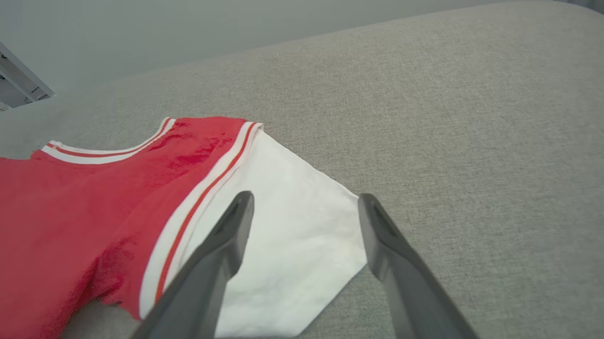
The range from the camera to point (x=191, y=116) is 265 millimeters.
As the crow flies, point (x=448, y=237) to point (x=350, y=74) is 178 millimeters.
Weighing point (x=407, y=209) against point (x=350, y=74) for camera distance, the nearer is point (x=407, y=209).
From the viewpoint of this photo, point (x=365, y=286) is 145 millimeters away.
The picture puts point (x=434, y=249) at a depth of 151 millimeters.
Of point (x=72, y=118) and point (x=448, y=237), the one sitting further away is point (x=72, y=118).
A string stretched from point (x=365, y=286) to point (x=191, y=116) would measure 225 millimeters.
